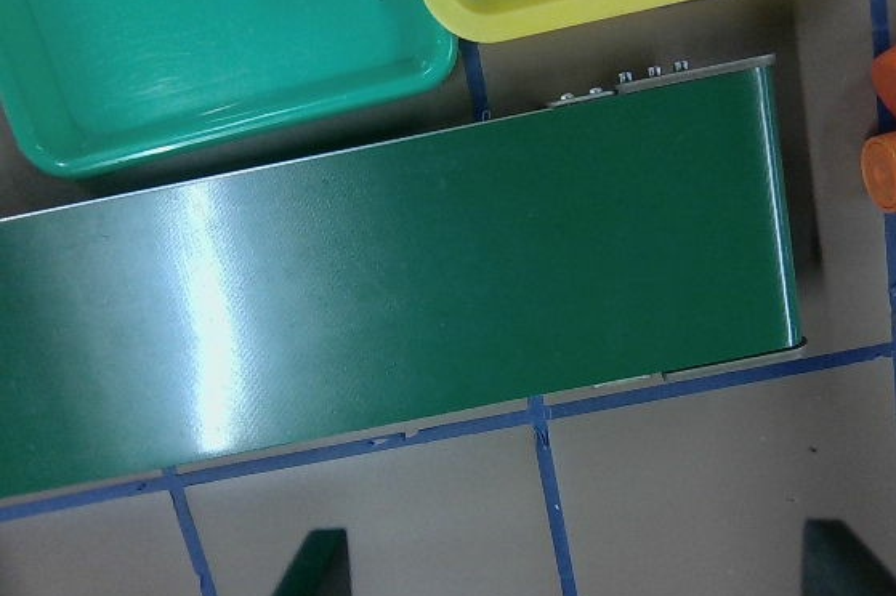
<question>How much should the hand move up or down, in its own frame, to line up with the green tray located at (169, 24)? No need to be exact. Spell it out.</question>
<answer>up: seventeen centimetres</answer>
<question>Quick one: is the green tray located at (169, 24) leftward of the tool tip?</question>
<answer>yep</answer>
